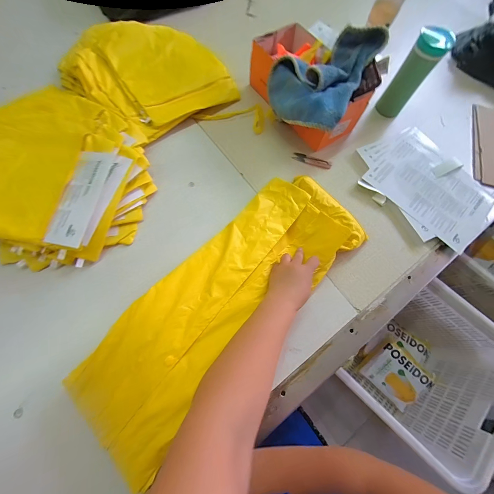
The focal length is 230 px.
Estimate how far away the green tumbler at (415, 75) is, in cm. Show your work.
Edge pixels: (443, 27), (388, 117)
True size ≈ 27.1 cm
Size in pixels = √((443 - 388)² + (117 - 27)²) = 105 px
Depth = focal length × true size / size in pixels = 230 × 27.1 / 105 = 59.4 cm
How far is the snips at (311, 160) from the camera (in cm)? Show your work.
Edge pixels: (293, 155), (331, 167)
True size ≈ 10.2 cm
Size in pixels = √((331 - 293)² + (167 - 155)²) = 40 px
Depth = focal length × true size / size in pixels = 230 × 10.2 / 40 = 58.6 cm
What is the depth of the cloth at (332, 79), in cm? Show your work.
Edge pixels: (349, 25), (289, 124)
True size ≈ 26.7 cm
Size in pixels = √((349 - 289)² + (124 - 25)²) = 116 px
Depth = focal length × true size / size in pixels = 230 × 26.7 / 116 = 52.9 cm
